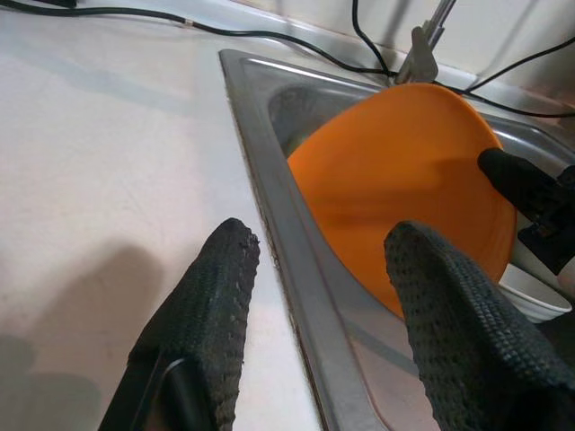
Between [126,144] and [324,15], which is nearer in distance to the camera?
[126,144]

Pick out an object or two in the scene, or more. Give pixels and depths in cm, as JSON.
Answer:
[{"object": "plate", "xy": [404, 192], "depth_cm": 28.2}]

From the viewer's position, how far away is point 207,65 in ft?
1.17

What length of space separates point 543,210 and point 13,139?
0.991 ft

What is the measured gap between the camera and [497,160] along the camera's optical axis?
24.8cm

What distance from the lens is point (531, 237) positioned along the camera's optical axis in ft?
0.72

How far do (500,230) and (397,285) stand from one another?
0.18 meters

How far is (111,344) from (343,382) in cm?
8.6

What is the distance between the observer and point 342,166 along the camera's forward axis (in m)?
0.31

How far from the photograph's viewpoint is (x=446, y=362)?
0.07 metres

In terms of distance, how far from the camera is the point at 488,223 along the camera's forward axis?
244mm

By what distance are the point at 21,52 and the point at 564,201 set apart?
14.53 inches

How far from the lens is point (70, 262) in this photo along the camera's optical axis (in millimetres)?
150

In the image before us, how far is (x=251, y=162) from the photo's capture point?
245 millimetres

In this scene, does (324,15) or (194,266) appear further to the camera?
(324,15)

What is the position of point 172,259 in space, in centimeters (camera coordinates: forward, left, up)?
(16.8, 5.4, -1.8)

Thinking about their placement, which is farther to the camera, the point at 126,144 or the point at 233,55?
the point at 233,55

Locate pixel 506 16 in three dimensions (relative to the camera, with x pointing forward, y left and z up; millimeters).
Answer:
(518, -316, 298)
